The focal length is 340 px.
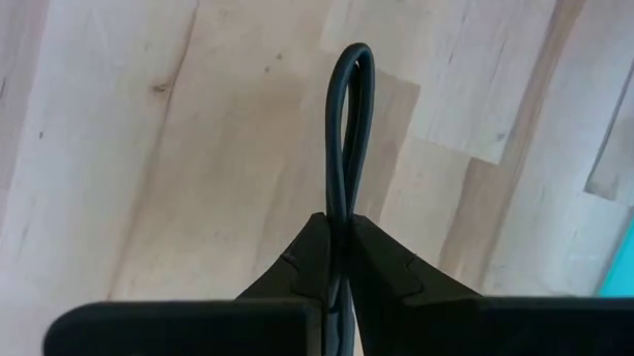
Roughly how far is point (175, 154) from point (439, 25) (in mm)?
111

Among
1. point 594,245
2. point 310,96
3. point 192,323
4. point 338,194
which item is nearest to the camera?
point 192,323

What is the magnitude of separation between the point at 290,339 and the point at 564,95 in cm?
15.7

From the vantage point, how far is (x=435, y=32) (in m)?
0.129

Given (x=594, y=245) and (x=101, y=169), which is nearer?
(x=101, y=169)

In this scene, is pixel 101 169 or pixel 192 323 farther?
pixel 101 169

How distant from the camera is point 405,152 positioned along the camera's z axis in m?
0.134

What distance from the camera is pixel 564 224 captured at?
5.89 inches

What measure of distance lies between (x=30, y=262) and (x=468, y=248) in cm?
17.2

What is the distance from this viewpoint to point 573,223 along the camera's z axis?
0.150m

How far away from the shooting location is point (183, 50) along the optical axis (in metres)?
0.117

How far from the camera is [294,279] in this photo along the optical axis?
0.214ft

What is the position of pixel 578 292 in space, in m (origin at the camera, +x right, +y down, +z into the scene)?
(0.121, 0.053, 0.157)

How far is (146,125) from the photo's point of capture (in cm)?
12.0

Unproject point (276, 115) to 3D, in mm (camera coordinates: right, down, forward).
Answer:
(-15, -23, 125)

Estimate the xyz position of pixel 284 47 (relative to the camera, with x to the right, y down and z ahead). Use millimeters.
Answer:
(-12, -48, 122)

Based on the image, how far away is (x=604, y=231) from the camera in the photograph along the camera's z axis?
0.153 m

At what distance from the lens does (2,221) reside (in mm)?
118

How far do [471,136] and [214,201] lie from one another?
0.105 metres

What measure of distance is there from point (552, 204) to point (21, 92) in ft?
0.692

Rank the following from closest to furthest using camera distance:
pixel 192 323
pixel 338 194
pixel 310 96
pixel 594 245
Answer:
pixel 192 323
pixel 338 194
pixel 310 96
pixel 594 245

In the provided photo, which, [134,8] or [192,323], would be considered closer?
[192,323]

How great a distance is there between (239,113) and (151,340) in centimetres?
9.7
